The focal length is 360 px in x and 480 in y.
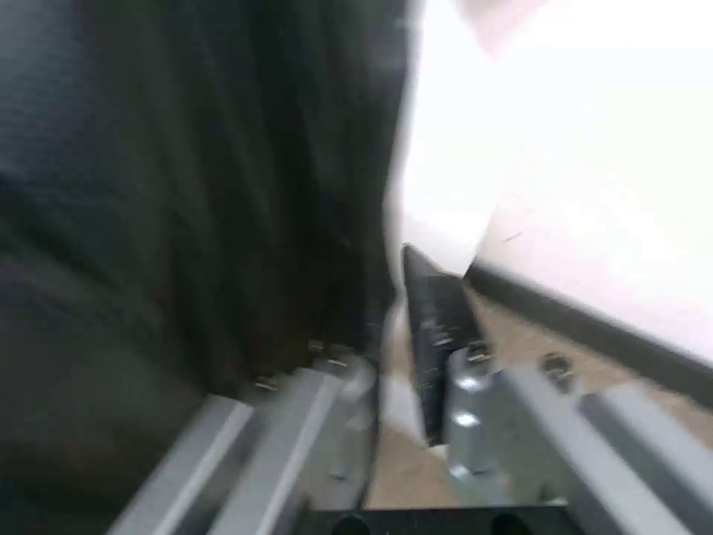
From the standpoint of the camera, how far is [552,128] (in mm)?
381

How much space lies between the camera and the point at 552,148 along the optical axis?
39.3 cm

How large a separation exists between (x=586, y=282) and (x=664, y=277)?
7.8 cm

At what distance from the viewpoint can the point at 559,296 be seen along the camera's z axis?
1.629 feet

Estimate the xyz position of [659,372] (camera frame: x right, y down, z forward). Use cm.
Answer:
(37.1, 9.8, 43.6)

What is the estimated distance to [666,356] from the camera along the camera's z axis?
1.432 feet

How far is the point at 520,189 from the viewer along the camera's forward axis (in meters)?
0.442

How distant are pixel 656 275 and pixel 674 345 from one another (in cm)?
8.8

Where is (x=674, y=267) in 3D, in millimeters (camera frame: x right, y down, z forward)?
(351, 0, 392)

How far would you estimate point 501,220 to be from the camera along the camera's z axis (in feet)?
1.585

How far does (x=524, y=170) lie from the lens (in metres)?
0.424

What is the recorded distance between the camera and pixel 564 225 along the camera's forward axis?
43.5 centimetres

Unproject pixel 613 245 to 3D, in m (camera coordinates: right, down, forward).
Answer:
(0.299, -0.019, 0.415)

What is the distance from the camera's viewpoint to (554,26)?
1.077 ft
